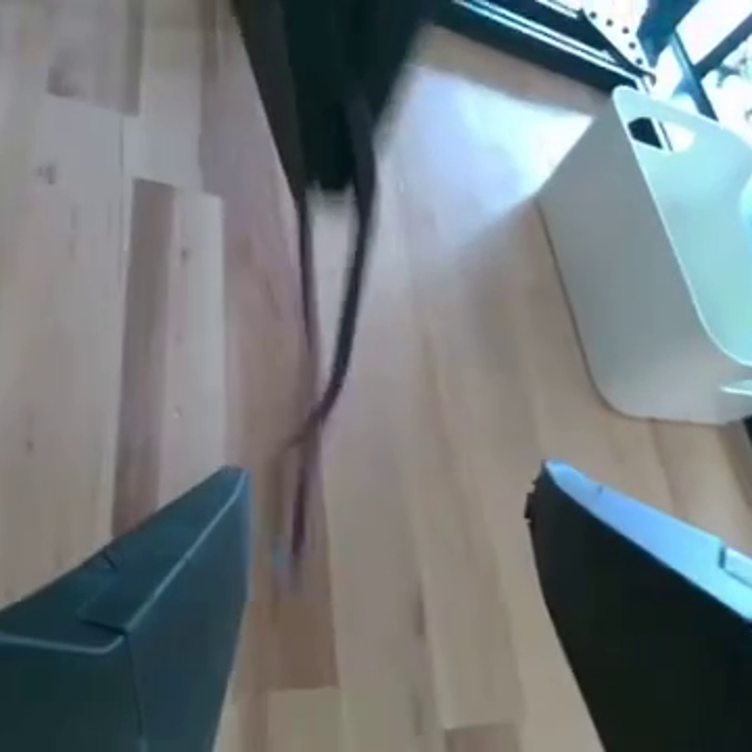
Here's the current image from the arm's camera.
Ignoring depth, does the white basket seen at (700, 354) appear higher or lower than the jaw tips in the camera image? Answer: higher
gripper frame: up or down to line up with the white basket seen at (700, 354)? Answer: down
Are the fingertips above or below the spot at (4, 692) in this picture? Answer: above
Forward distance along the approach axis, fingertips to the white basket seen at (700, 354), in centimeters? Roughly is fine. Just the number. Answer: 24
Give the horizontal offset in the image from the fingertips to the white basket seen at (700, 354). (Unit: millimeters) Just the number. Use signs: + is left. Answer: -178
